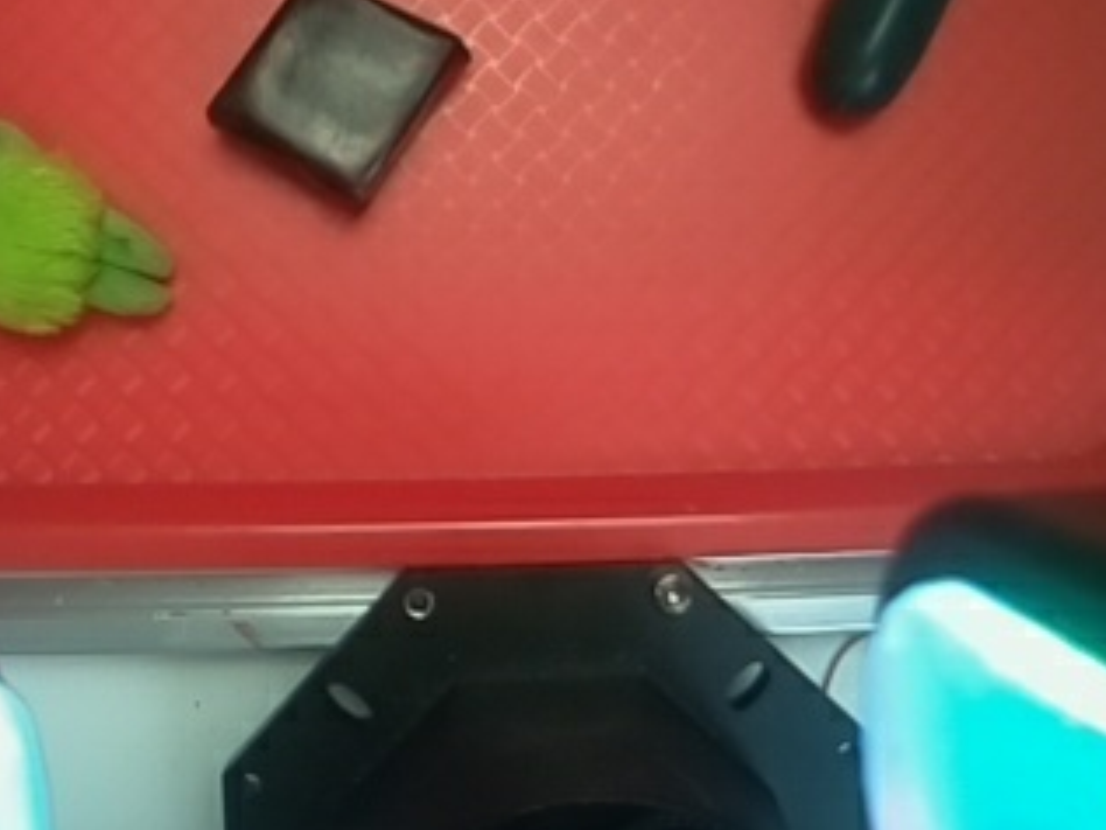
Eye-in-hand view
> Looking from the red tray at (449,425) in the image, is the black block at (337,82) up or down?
Up.
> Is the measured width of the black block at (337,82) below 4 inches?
Yes.
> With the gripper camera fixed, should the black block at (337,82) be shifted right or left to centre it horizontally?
Right.
